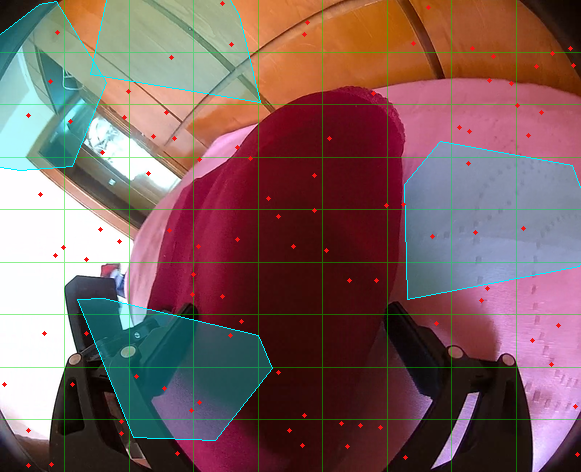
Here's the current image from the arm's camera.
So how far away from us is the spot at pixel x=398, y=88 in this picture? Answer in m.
0.237 m.

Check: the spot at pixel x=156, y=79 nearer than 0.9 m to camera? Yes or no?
Yes.

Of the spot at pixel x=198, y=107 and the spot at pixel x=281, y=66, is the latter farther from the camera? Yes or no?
No.

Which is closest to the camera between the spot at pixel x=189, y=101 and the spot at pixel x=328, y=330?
The spot at pixel x=328, y=330.

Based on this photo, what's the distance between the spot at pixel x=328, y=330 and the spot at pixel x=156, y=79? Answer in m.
0.767 m.

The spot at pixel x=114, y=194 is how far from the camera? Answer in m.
2.577 m.

